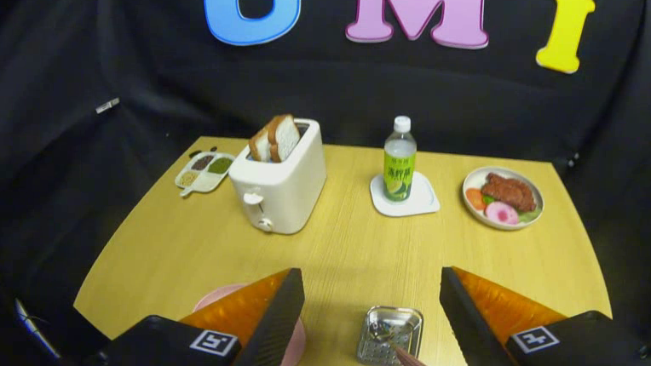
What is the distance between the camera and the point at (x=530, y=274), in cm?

38.4 cm

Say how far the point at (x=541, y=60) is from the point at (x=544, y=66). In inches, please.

0.9 in

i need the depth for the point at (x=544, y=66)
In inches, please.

19.4 in

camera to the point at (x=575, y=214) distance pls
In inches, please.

17.5 in

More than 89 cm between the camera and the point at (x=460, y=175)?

no

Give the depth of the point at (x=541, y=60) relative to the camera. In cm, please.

48.5 cm

